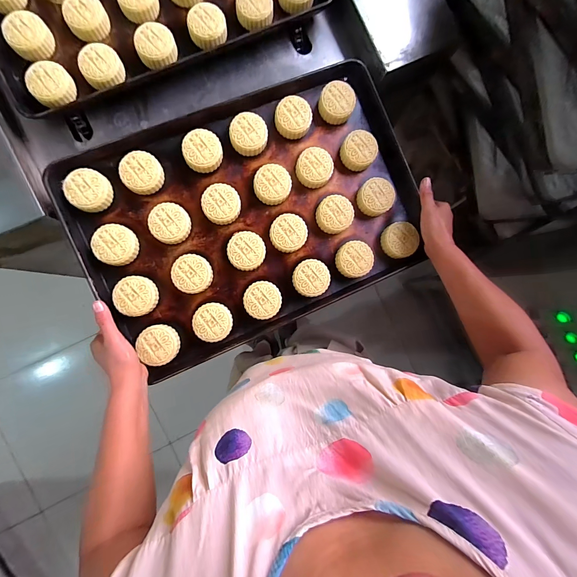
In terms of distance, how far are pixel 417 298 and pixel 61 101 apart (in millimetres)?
1446

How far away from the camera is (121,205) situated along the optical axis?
0.505 metres

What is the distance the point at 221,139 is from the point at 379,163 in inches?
11.99

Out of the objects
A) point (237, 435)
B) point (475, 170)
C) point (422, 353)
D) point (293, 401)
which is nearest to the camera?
point (237, 435)

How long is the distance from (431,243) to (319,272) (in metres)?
0.196

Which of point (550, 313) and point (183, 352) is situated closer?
point (183, 352)

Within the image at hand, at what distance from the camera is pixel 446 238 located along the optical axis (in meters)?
0.477

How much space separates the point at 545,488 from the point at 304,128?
0.552 metres

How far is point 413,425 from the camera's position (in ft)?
0.804

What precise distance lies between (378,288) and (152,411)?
1.259 metres

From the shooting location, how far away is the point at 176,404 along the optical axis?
140.8cm

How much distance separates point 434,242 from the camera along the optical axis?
0.485m

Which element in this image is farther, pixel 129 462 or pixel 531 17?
pixel 531 17

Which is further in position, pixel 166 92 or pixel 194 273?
pixel 166 92

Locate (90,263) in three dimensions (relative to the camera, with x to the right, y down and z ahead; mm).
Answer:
(-333, -42, 482)

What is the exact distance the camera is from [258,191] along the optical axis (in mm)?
511

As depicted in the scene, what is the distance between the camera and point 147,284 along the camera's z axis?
48.4 cm

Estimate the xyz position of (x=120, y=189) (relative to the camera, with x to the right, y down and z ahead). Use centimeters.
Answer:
(-29.6, -17.4, 50.6)

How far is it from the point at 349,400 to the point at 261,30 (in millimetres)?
640

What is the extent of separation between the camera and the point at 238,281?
0.531m

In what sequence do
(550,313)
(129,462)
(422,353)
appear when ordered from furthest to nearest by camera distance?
1. (422,353)
2. (550,313)
3. (129,462)

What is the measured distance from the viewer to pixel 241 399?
33.2 centimetres

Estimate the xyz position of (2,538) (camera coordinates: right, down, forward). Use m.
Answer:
(-1.266, 1.103, 1.271)
